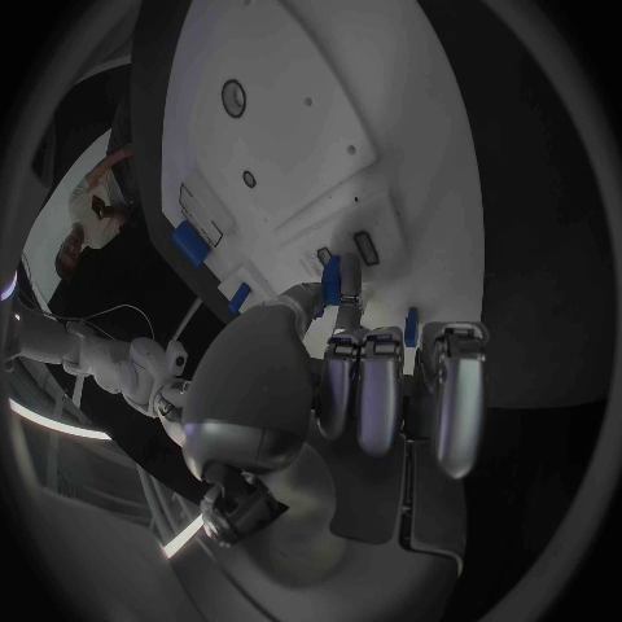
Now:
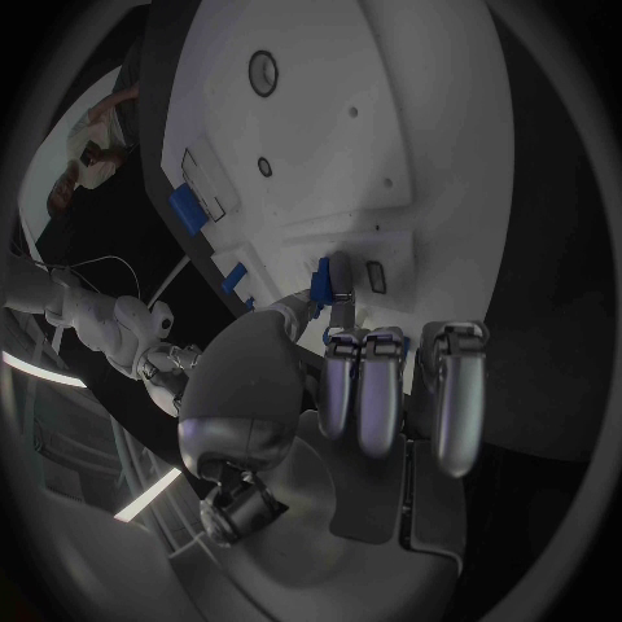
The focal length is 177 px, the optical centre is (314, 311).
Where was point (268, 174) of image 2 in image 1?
[253, 184]
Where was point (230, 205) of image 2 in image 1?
[226, 226]
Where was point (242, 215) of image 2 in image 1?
[239, 234]
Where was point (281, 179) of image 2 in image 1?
[265, 184]
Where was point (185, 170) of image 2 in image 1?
[183, 205]
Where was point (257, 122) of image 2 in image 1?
[236, 141]
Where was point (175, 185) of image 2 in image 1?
[176, 225]
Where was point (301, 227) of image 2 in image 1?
[291, 227]
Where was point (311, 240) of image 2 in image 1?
[301, 235]
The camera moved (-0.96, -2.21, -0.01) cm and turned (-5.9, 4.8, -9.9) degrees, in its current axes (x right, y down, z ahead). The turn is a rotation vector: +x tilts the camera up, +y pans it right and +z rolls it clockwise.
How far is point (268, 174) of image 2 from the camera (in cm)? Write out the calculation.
Match in image 1: (253, 184)
Lens distortion: too large to triangulate
Estimated depth ≈ 10.8 cm
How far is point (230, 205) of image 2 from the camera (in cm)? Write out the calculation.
Match in image 1: (226, 226)
Lens distortion: too large to triangulate
Estimated depth ≈ 15.0 cm
